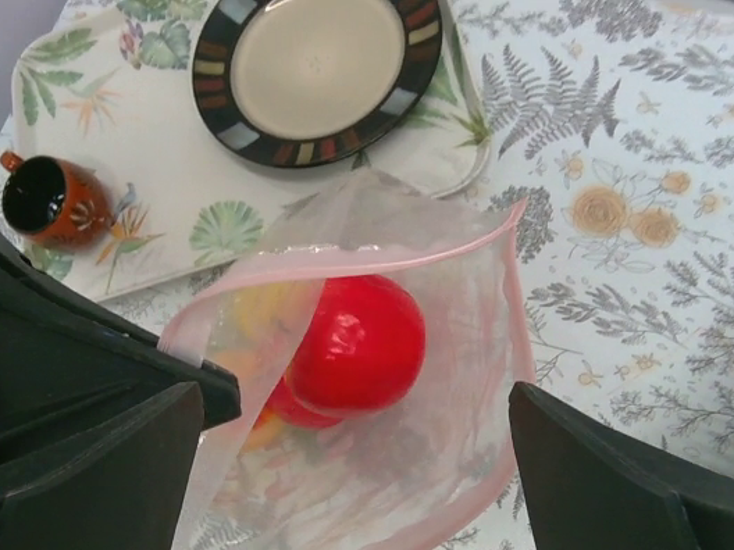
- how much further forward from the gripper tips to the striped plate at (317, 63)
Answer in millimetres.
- about 403 millimetres
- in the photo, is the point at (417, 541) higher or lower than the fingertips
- lower
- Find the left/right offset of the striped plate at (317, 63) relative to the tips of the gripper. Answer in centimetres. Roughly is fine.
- 4 centimetres left
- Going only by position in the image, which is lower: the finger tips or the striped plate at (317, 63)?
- the finger tips
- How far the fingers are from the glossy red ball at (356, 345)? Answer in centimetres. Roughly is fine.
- about 13 centimetres
